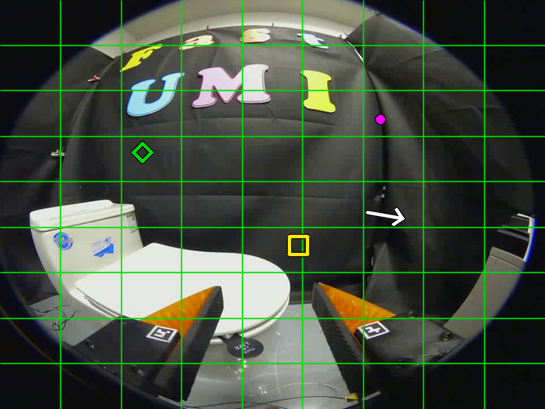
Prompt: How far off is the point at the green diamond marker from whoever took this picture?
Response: 66.6 cm

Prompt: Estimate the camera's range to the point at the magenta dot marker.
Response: 78.8 cm

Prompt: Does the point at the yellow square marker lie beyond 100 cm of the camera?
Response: Nope

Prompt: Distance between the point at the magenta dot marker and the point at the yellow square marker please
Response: 88.4 cm

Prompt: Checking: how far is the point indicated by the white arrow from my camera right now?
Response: 69.8 cm

